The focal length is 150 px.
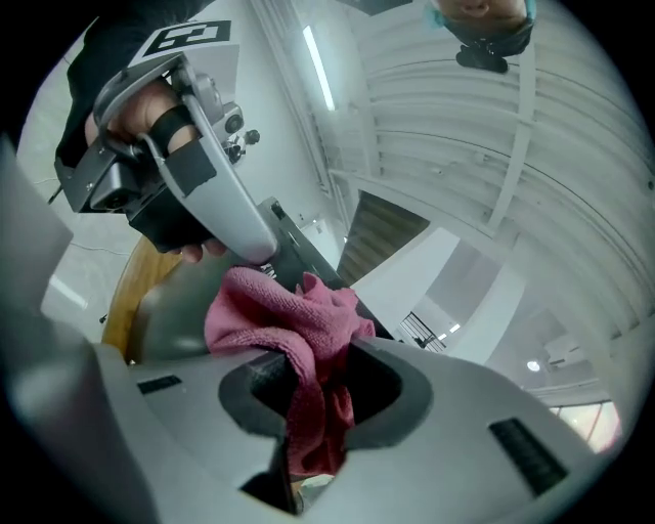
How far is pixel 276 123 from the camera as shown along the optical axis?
2.342 metres

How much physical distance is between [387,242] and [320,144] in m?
2.460

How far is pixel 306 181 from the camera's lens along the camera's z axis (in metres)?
3.393

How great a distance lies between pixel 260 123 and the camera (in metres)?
2.211

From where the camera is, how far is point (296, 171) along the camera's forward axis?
3134 mm

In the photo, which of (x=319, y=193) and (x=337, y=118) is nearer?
(x=337, y=118)

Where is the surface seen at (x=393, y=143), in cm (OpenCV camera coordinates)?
(88.8, -151.0, 164.7)

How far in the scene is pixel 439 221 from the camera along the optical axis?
4.939 ft

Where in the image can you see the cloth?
(276, 317)

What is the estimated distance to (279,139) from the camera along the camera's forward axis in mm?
2569

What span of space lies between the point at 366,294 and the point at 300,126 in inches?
129.48

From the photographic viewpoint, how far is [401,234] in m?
2.210

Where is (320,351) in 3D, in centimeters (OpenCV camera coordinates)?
(-0.3, 5.5, 8.5)

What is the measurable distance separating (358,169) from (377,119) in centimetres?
99.5

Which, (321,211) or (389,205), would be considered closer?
(389,205)

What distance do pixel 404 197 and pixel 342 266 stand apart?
6.745 feet

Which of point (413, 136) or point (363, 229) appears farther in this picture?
point (363, 229)

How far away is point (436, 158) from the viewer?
130.0 cm
